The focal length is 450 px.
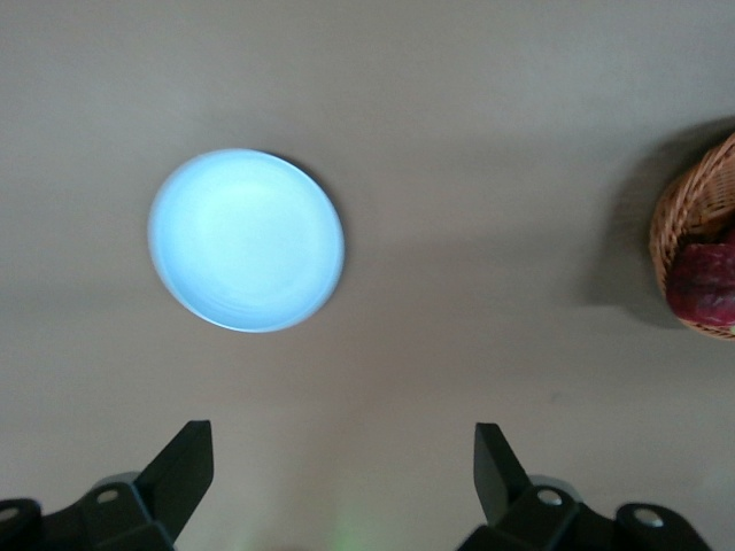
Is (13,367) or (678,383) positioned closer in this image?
(13,367)

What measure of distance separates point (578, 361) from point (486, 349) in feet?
0.411

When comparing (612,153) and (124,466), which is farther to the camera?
(124,466)

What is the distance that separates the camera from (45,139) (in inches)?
17.77

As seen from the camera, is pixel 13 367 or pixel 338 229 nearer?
pixel 338 229

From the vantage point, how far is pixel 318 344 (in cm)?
54.5

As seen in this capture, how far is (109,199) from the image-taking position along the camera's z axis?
47.4 centimetres

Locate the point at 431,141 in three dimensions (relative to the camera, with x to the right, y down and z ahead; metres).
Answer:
(0.064, -0.148, 0.475)

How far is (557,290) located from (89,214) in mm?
542

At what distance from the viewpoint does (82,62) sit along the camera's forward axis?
1.414 feet

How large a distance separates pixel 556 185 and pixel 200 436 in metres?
0.470

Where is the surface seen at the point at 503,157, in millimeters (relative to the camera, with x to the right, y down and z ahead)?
(144, -134, 484)

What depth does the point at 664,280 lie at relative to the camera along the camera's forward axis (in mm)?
463

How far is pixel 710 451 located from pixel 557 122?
0.533 meters

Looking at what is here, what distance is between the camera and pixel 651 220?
0.517 meters

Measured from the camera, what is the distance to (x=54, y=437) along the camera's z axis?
0.567m

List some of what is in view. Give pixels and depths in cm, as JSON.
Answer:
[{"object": "apple", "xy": [706, 287], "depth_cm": 41.4}, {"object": "blue plate", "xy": [247, 239], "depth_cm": 48.8}]

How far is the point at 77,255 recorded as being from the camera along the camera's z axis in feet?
1.615
